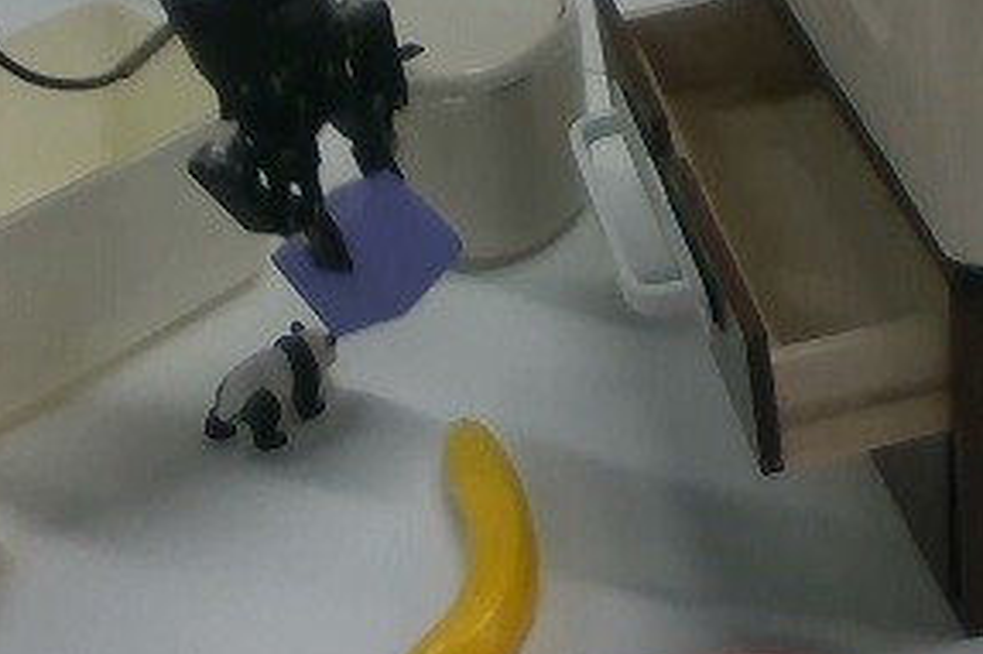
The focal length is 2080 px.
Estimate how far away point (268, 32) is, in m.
0.95
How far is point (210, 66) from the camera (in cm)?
96.5
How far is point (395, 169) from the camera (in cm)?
106.0
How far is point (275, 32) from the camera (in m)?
0.95
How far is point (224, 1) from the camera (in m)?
0.94
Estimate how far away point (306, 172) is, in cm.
99.8
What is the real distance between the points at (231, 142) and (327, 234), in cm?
7.9
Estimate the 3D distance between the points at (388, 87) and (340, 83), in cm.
4.6
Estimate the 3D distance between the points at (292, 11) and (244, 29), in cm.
2.4
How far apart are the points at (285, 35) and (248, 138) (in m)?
0.06
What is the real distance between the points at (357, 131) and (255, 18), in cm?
12.4
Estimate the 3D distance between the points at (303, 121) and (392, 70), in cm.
7.7
